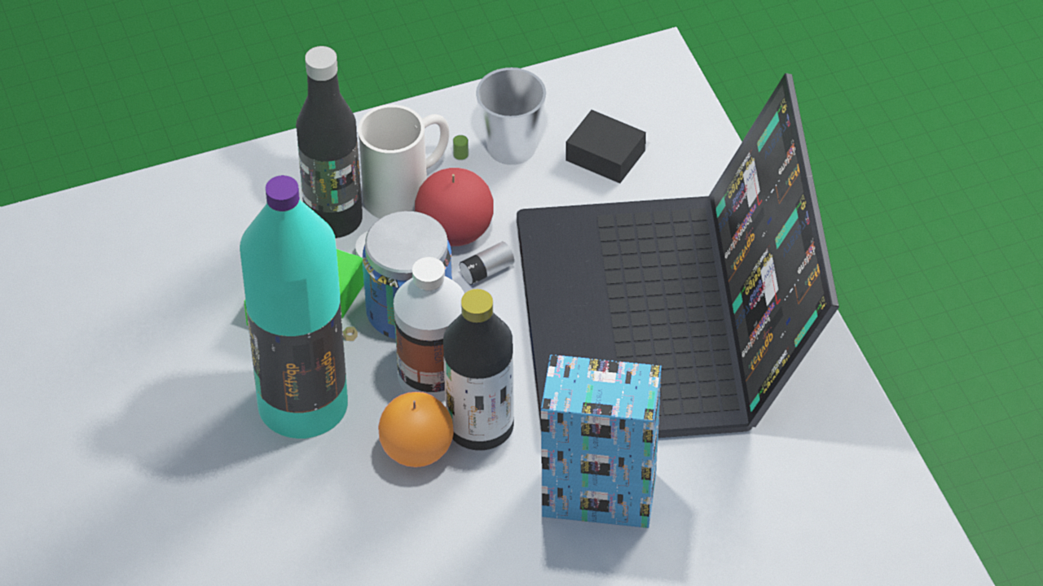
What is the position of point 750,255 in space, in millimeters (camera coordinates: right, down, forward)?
(225, -37, 3031)

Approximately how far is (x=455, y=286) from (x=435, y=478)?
18.4 centimetres

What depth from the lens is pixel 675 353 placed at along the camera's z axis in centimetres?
302.2

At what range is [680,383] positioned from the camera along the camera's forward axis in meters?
2.998

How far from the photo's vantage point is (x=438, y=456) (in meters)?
2.924

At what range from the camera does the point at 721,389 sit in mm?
2991

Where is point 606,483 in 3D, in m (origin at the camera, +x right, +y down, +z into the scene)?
(0.079, 0.177, 2.855)

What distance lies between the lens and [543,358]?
3019mm

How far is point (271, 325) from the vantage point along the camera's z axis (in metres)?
2.847

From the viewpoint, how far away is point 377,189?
10.243 feet

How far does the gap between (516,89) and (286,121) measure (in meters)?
1.305

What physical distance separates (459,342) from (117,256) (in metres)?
0.447

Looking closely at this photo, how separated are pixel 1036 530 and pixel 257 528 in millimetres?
1410

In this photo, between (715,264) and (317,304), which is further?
(715,264)

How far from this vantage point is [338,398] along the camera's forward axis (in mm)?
2958

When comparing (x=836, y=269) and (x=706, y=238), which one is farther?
(x=836, y=269)

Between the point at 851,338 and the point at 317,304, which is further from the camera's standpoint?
the point at 851,338
